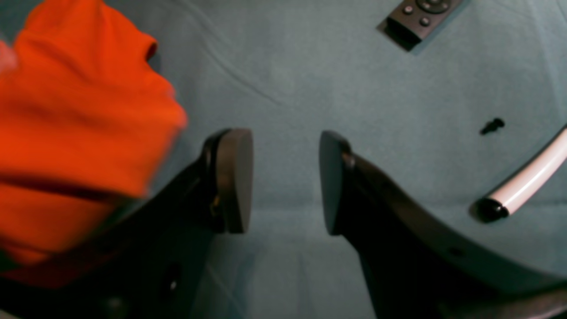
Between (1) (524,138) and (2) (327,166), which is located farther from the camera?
(1) (524,138)

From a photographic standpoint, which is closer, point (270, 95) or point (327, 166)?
point (327, 166)

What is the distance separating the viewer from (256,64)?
0.737 ft

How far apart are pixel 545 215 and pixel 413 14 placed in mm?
195

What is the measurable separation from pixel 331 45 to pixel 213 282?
0.225 meters

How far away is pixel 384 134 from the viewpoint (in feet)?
0.670

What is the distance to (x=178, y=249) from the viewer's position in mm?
71

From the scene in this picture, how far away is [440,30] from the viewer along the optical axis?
226 millimetres

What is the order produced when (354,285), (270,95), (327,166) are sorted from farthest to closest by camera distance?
(270,95), (354,285), (327,166)

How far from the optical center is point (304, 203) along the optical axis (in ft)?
0.632

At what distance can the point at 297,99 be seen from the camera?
215 millimetres

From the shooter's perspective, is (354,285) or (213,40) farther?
(213,40)

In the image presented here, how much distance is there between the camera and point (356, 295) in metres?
0.176

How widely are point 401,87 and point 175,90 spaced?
0.203m

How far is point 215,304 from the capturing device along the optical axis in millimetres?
177

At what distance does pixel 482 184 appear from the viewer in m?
0.192

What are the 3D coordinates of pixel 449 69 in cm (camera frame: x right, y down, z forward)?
(14.8, -8.1, 21.6)

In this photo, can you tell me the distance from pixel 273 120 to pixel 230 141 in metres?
0.127

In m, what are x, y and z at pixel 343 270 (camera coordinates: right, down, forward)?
(0.044, 0.082, 0.180)

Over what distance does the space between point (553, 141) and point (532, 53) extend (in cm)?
8.6

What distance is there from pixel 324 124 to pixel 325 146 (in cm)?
10.7

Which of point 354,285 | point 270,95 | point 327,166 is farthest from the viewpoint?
point 270,95

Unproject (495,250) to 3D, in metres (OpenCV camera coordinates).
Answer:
(0.158, 0.067, 0.179)
